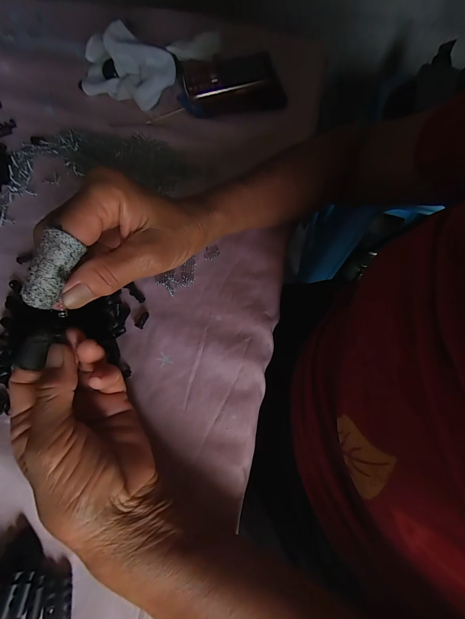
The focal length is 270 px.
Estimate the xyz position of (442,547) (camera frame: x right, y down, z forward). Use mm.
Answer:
(105, 119, 134)

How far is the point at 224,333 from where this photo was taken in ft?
0.848

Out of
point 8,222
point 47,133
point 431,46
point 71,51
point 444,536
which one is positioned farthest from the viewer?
point 431,46

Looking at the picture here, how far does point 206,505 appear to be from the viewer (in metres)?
0.203

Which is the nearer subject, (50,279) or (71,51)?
(50,279)

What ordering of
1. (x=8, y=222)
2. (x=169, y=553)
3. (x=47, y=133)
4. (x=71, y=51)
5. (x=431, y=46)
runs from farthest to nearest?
1. (x=431, y=46)
2. (x=71, y=51)
3. (x=47, y=133)
4. (x=8, y=222)
5. (x=169, y=553)

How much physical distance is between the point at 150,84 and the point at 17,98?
19.0 cm

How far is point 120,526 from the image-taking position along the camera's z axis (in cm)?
15.4

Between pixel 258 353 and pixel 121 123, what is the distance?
1.173 ft

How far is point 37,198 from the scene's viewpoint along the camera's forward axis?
0.320 meters

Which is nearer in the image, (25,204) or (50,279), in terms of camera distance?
(50,279)

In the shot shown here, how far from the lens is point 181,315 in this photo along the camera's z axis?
26.8cm

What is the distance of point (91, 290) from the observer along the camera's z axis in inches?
6.66

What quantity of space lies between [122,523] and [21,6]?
744 millimetres

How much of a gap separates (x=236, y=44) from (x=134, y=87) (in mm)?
214

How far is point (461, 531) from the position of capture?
0.422ft

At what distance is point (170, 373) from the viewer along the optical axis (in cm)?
24.6

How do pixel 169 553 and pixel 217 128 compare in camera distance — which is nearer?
pixel 169 553

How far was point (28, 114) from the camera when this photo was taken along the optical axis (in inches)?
14.49

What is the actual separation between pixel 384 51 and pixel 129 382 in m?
0.895

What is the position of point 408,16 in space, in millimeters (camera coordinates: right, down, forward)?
(361, -600, 553)

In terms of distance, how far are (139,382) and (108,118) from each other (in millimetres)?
361

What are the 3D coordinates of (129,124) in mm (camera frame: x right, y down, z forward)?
(-137, -247, 361)
